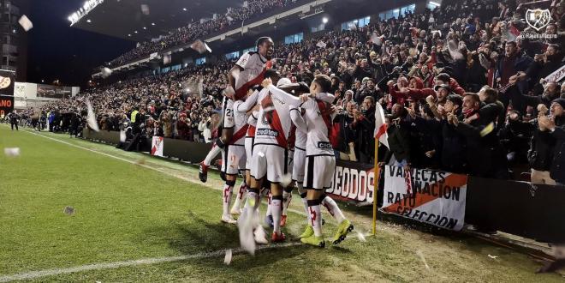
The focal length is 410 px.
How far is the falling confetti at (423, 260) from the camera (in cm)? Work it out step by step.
Endpoints: (417, 249), (430, 270)
True size ~ 30.8 cm
Apparent size = sqrt((430 - 417)**2 + (270 - 249)**2) = 25 px
Distance from the camera = focal length * true size / apparent size = 410 * 30.8 / 25 = 505.1 cm
